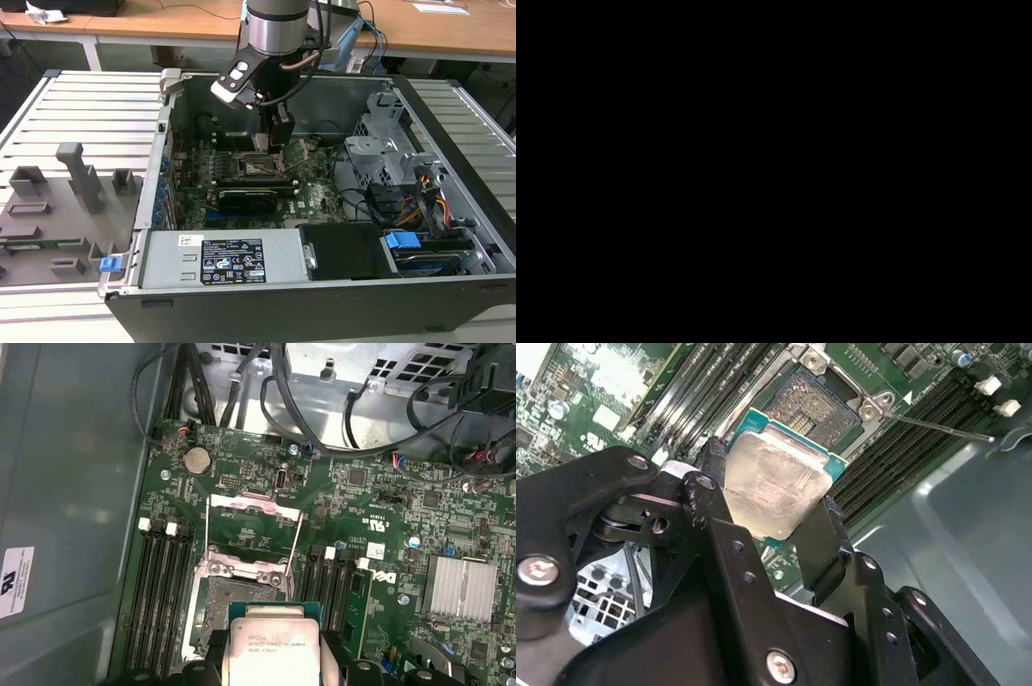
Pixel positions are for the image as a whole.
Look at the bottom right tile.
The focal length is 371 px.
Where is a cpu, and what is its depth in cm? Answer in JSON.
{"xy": [776, 485], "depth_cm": 14.5}
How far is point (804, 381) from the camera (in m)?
0.21
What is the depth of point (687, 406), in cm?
21.7
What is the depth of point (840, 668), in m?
0.08
